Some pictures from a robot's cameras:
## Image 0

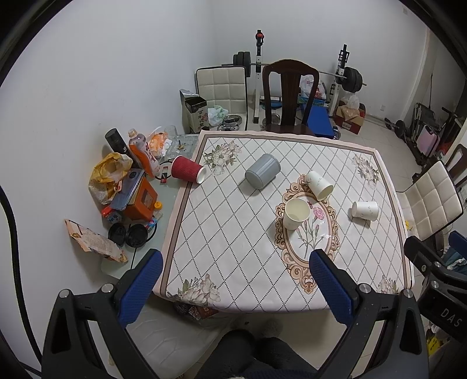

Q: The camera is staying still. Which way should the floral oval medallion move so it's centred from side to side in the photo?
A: Left.
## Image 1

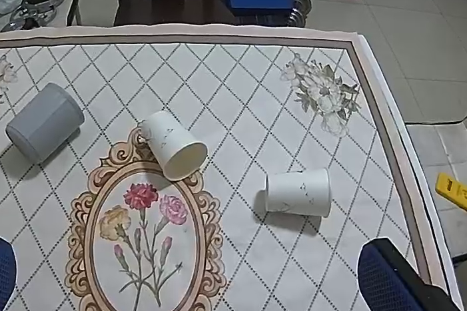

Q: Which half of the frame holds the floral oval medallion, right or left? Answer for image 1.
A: Left.
